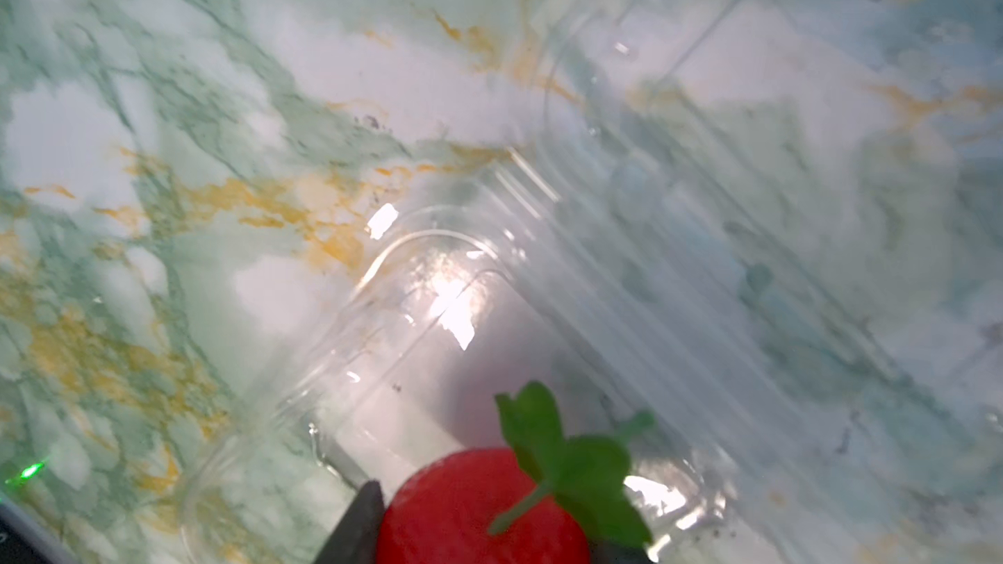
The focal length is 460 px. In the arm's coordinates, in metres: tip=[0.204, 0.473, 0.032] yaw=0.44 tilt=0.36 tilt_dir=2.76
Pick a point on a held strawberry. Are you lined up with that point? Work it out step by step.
Held strawberry: pixel (481, 562)
Spot straight below the gripper: (470, 507)
Gap right in the image ≈ 0.007 m
Gap up in the image ≈ 0.008 m (measured in the arm's xy plane; from this camera angle, the point appears below the landing spot)
Image right, in the arm's axes = (cos(yaw), sin(yaw)) = (cos(0.44), sin(0.44)) = (0.905, 0.426)
Image up, in the arm's axes = (-sin(yaw), cos(yaw)) = (-0.426, 0.905)
Move = gap right × image right + gap up × image up = 0.007 × (0.905, 0.426) + 0.008 × (-0.426, 0.905) = (0.003, 0.010) m
New position = tip + move = (0.204, 0.473) + (0.003, 0.010) = (0.207, 0.483) m
Length of the move = √(0.003² + 0.010²) = 0.010 m
Lined up (within 0.02 m)? 0.010 < 0.02, so yes
